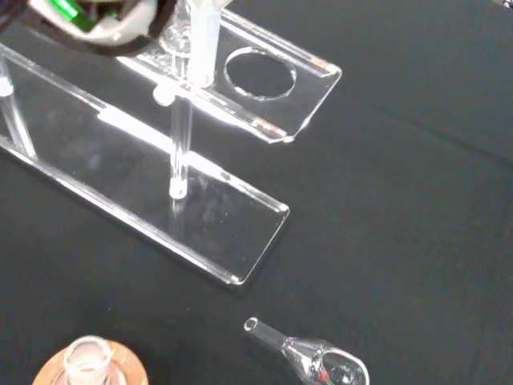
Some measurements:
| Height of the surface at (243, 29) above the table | 184 mm |
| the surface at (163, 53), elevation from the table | 187 mm |
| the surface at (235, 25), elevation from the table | 184 mm |
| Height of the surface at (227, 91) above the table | 184 mm |
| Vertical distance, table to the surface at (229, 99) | 183 mm |
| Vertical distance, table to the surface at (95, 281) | 0 mm |
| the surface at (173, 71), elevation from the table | 184 mm |
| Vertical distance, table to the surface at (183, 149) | 75 mm |
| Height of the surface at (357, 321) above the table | 0 mm |
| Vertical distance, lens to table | 395 mm |
